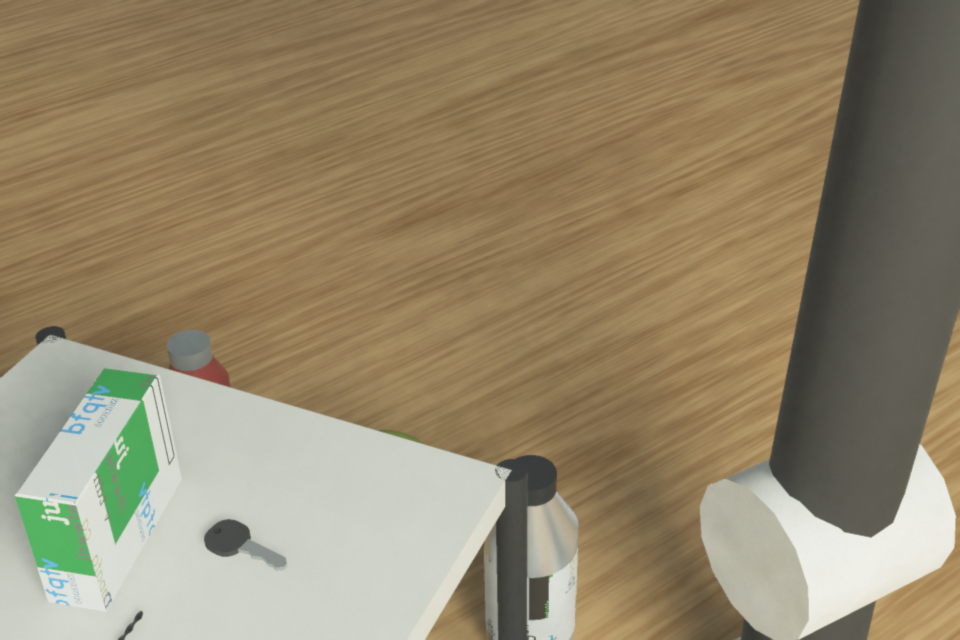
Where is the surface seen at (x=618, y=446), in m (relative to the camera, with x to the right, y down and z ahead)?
(0.104, 0.095, 1.010)

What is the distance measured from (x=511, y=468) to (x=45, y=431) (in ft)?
0.82

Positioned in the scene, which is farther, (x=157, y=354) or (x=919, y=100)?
(x=157, y=354)

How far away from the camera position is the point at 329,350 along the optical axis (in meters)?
1.11

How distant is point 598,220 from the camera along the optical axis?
1261 millimetres

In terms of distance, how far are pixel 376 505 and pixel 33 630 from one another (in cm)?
16.9

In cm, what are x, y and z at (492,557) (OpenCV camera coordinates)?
(0.7, 14.2, 80.1)

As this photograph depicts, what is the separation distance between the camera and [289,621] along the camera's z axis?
0.61m

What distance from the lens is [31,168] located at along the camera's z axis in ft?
4.46

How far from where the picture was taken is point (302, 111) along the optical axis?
144.4 cm

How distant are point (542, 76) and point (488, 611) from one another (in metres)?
0.80

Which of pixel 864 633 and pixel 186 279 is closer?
pixel 864 633

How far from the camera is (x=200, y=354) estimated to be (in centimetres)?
92.9

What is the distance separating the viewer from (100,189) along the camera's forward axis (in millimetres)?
1323

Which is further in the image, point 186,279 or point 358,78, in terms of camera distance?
point 358,78

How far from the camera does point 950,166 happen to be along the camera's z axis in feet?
1.69

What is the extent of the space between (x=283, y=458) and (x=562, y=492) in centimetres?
32.8
